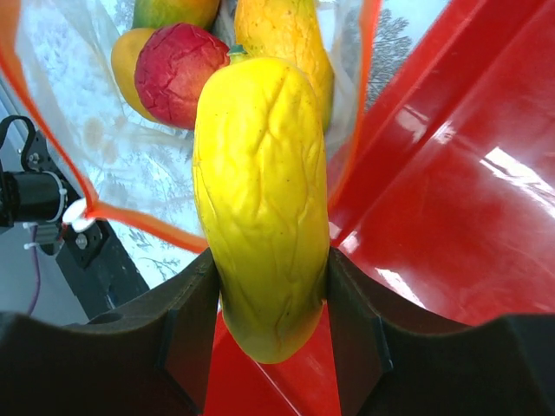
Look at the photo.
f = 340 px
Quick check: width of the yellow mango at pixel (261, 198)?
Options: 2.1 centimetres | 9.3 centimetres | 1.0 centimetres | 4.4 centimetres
4.4 centimetres
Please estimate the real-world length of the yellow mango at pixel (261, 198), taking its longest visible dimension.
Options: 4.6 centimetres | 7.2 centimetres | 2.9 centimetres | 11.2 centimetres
11.2 centimetres
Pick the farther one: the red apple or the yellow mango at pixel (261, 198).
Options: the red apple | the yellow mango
the red apple
